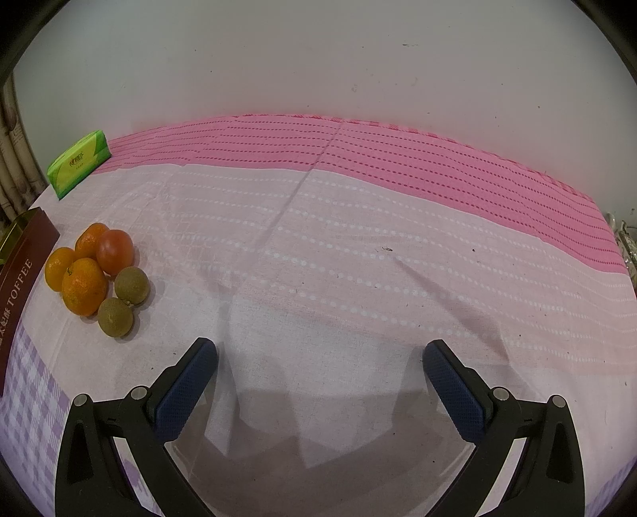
the spot at (x=137, y=160) depth value (mm):
256
Euclidean distance the spot at (x=249, y=306) to the spot at (x=137, y=160) (mm):
316
range to the spot at (x=349, y=293) (mm):
132
depth at the spot at (x=315, y=391) (mm):
103
distance to the spot at (x=249, y=306) minus distance to the spot at (x=234, y=432) (mm):
37
the spot at (x=487, y=341) observed depth (mm):
114
camera-to-spot at (x=436, y=367) distance (mm):
93
